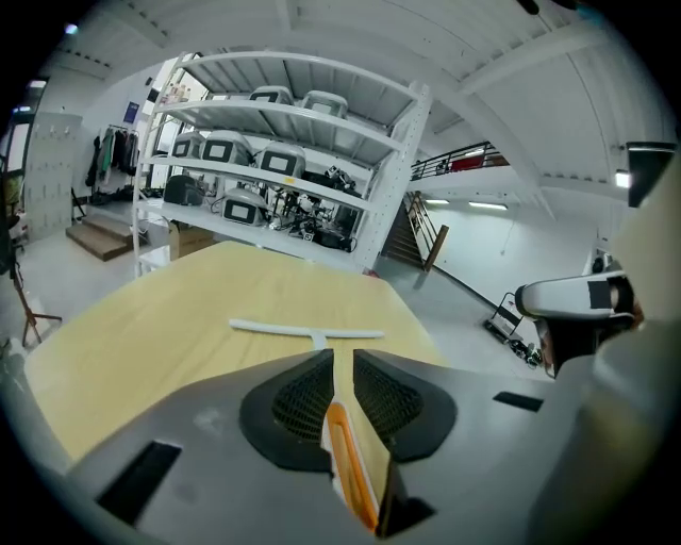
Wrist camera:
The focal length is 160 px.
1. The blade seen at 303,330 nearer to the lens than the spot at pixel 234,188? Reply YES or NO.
YES
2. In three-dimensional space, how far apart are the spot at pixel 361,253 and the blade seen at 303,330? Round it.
94 cm
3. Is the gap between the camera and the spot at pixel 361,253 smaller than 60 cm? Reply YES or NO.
NO
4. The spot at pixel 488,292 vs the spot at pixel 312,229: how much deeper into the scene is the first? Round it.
220 cm
